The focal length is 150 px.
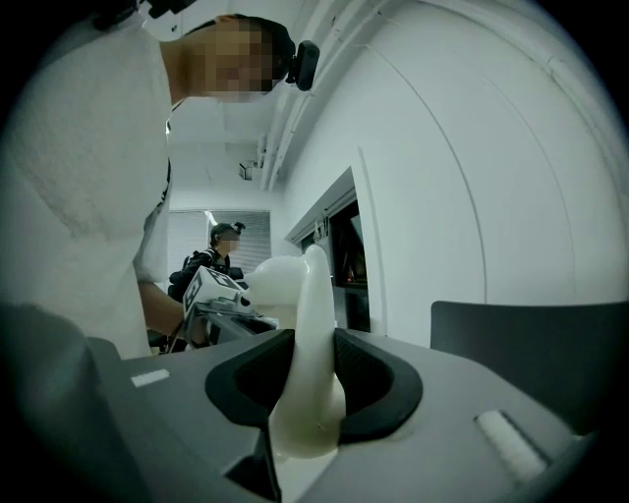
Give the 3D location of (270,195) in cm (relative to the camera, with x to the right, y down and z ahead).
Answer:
(-81.0, -100.7, 255.4)

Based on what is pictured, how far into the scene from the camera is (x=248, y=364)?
0.054 m

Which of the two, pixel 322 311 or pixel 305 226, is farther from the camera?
pixel 305 226

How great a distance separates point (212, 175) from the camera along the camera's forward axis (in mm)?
2142

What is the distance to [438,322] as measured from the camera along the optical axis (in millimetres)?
253

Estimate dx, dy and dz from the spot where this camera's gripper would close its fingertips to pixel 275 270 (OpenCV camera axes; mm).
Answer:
(-24, -38, 6)

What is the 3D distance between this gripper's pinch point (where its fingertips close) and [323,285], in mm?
31

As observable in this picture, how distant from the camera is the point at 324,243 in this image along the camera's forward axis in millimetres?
1556

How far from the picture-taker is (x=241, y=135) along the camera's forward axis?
5.710 ft

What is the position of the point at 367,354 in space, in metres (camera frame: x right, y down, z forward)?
(0.026, 0.051, 0.063)

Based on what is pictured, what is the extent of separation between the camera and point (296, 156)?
177.2cm

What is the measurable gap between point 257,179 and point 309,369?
2.845 meters

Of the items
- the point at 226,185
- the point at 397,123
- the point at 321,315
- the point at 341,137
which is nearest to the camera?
the point at 321,315

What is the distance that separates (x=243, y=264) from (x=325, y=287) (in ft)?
8.336

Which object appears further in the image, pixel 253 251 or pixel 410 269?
pixel 253 251

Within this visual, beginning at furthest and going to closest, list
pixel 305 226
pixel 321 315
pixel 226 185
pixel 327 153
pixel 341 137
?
pixel 226 185 > pixel 305 226 > pixel 327 153 > pixel 341 137 > pixel 321 315

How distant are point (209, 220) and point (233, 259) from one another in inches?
30.87

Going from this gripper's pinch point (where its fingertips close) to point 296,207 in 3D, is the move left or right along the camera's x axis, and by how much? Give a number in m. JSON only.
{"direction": "left", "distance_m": 0.226}

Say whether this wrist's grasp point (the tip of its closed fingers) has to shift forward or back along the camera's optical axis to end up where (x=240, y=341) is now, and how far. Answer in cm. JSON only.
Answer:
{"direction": "back", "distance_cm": 3.6}

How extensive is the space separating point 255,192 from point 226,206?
56.1cm

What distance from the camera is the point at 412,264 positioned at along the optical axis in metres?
0.542

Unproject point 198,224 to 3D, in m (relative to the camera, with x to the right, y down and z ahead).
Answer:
(-1.960, -0.448, 2.092)

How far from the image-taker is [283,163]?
234.3 cm

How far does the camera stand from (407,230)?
0.557 metres

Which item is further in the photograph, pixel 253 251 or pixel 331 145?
pixel 253 251

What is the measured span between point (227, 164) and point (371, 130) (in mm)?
2612

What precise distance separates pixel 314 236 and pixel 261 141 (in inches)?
60.24
